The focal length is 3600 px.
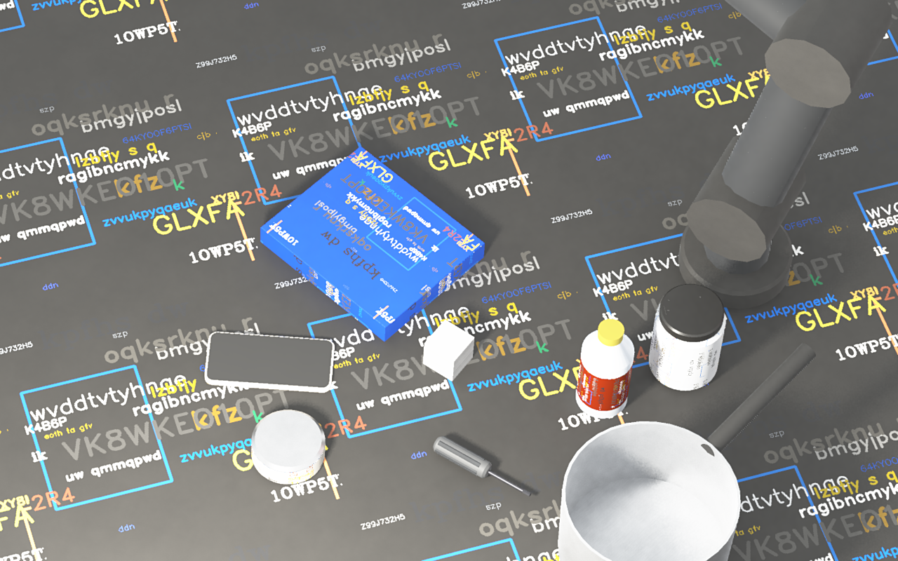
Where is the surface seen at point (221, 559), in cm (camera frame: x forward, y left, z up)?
(408.8, 25.9, -31.8)

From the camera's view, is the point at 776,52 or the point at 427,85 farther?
the point at 427,85

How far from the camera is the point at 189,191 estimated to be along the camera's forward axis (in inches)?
172.59

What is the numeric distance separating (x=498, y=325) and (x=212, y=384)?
34.9 cm

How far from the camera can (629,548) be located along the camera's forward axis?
4.116 m

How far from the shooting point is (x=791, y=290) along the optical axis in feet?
14.234

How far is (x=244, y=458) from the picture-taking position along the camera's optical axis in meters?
4.167

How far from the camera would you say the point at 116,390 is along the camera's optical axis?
165.89 inches

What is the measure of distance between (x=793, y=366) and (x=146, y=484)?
75.5 cm

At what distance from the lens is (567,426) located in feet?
13.820

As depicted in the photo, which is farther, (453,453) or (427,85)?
(427,85)

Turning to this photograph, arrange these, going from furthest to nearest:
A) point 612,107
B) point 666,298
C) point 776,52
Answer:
point 612,107
point 666,298
point 776,52

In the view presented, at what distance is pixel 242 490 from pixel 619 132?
698 mm

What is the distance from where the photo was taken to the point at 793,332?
4.304m

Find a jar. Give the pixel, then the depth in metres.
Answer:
[687, 337], 4.158 metres

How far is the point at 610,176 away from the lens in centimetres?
442.5

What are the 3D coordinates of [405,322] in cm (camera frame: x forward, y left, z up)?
(428.4, 5.1, -5.1)

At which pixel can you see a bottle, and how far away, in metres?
(605, 370), 4.141 metres

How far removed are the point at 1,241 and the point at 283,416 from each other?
0.436m
